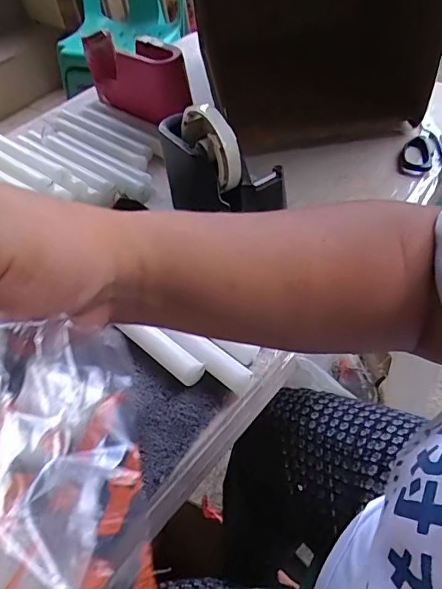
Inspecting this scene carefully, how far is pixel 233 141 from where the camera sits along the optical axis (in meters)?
0.472

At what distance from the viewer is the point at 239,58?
2.611 ft

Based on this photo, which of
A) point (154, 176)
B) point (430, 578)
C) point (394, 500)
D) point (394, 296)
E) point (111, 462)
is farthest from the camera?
point (154, 176)

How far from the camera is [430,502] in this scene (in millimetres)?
203

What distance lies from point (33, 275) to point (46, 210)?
2.6 centimetres

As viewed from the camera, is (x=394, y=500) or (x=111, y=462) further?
(x=394, y=500)

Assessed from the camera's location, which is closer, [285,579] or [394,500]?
[394,500]

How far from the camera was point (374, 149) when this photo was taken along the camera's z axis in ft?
2.088

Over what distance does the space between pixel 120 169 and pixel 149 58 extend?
165 millimetres

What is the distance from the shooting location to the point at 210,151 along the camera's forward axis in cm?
48.6

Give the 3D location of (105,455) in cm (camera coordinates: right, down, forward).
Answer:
(-3.8, 5.4, 15.9)

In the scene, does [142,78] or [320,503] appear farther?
[142,78]

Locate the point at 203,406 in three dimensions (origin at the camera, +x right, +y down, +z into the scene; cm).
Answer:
(-1.5, 9.4, 39.8)

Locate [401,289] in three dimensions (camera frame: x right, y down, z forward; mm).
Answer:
(99, -2, 259)

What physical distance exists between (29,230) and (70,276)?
20mm

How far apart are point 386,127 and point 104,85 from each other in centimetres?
41.8

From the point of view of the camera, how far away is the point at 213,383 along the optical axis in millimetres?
405

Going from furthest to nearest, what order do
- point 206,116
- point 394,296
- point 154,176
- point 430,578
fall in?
point 154,176 → point 206,116 → point 394,296 → point 430,578

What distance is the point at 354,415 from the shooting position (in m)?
0.535

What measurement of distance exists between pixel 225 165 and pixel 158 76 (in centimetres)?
26.0

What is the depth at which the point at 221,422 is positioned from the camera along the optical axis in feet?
1.288

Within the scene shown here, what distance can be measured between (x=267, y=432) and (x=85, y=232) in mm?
454

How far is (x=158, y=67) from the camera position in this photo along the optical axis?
0.663 meters
